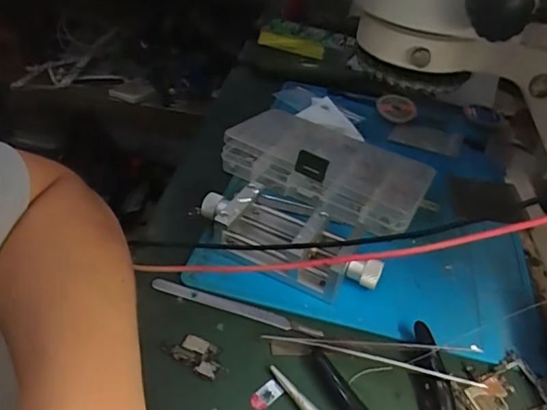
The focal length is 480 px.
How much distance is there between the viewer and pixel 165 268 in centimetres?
31.8

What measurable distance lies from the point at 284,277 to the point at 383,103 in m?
0.28

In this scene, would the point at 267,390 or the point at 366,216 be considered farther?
the point at 366,216

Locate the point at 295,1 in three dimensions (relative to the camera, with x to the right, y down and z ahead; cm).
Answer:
(3.1, -28.3, 66.9)

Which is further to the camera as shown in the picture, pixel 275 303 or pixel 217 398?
pixel 275 303

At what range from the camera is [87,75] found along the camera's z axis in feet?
3.33

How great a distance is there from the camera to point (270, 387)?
27.8 centimetres

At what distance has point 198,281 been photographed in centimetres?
32.8

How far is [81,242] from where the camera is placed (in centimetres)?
28.0

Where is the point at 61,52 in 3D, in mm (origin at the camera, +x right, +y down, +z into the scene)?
(-479, -344, 1090)

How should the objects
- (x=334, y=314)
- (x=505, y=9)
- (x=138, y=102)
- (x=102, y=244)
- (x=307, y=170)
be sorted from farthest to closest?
(x=138, y=102)
(x=307, y=170)
(x=334, y=314)
(x=102, y=244)
(x=505, y=9)

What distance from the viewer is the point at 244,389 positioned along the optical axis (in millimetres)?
275

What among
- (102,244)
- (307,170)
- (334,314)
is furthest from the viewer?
(307,170)

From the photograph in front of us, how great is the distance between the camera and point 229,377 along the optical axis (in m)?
0.28

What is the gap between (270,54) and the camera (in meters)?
0.62

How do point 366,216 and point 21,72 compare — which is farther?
point 21,72

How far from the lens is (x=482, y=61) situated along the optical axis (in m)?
0.31

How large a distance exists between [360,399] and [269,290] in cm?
9.0

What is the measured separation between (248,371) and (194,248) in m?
0.10

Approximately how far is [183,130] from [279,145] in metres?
0.70

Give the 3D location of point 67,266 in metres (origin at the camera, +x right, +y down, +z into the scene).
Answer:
(-0.112, 0.033, 0.262)

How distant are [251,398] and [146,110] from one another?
2.690 ft

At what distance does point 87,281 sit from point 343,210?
205 mm
